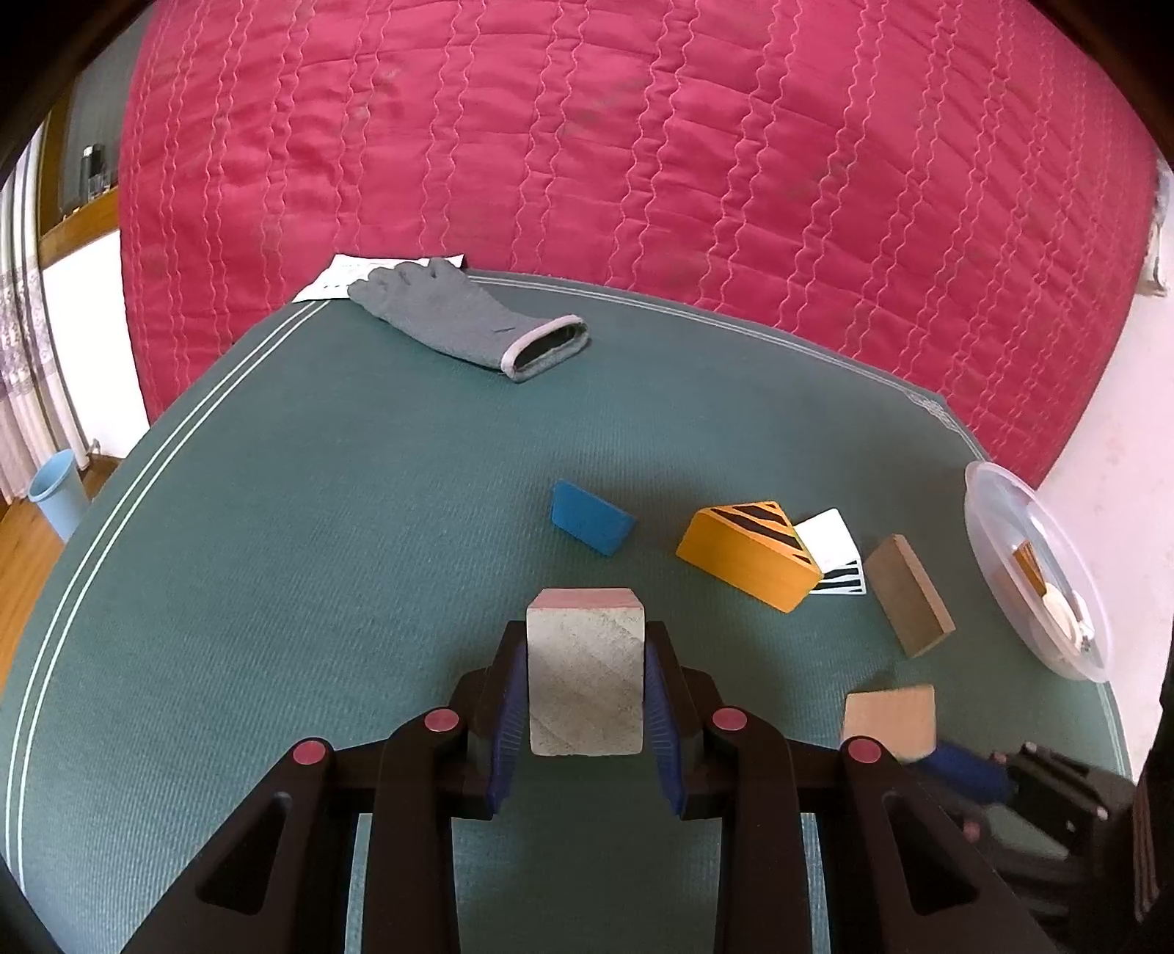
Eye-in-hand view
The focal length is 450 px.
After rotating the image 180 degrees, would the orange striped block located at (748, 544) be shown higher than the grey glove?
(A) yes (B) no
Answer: A
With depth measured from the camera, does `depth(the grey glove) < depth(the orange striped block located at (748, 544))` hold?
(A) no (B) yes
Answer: A
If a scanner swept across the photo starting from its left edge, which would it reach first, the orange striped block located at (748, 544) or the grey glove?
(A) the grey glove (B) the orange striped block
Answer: A
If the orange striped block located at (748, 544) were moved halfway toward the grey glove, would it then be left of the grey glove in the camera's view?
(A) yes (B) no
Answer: B
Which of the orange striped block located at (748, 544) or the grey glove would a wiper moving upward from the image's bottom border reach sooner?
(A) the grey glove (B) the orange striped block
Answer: B
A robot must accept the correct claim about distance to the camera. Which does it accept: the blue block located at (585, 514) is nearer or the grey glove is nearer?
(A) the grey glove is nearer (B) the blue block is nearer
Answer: B
